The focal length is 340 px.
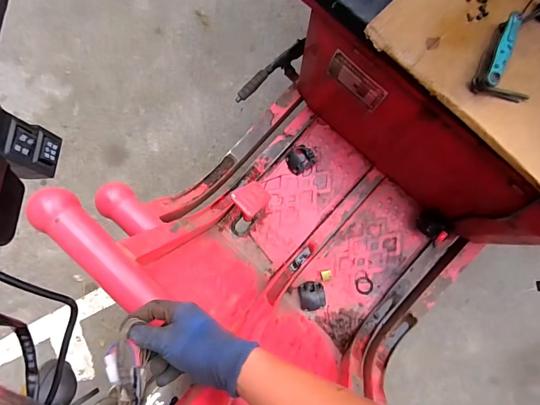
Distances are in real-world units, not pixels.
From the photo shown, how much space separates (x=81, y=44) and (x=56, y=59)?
0.314 feet

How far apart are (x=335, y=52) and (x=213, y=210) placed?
0.43 meters

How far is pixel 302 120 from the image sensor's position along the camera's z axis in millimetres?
832

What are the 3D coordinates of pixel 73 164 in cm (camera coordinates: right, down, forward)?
(-65.4, -12.4, 112.0)

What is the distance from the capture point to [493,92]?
48.4 centimetres

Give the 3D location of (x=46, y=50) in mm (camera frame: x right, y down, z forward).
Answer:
(-705, -477, 1072)

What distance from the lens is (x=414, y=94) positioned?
1.778 feet

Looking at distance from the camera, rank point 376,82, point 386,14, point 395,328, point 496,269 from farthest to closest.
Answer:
point 496,269
point 395,328
point 376,82
point 386,14

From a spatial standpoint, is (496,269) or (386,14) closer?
(386,14)

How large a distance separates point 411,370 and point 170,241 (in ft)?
2.67

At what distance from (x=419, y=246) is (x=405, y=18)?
0.52 meters

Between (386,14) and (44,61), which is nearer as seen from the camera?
(386,14)

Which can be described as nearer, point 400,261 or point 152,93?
point 400,261

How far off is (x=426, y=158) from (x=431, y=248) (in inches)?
8.47

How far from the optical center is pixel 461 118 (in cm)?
49.4

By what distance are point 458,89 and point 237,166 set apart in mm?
494

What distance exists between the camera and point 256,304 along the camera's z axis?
0.68 metres

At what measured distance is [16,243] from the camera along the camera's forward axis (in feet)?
3.47

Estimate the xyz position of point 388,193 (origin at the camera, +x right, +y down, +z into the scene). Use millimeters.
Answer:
(282, -21, 818)

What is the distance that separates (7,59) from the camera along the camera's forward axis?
3.532 ft

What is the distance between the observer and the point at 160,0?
1.07m

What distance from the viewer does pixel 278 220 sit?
82.6cm

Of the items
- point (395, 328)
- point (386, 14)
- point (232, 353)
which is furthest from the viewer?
point (395, 328)
